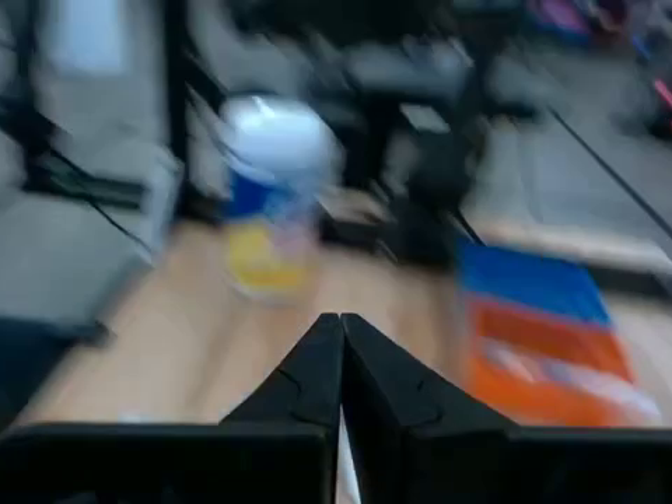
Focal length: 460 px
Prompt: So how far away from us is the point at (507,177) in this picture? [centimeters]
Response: 326 centimeters

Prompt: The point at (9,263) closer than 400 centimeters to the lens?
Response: yes

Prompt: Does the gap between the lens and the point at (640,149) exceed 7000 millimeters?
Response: no

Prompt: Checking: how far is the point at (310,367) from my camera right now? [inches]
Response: 3 inches

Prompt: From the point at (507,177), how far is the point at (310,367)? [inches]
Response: 136 inches

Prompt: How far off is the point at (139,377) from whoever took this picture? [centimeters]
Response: 43 centimeters

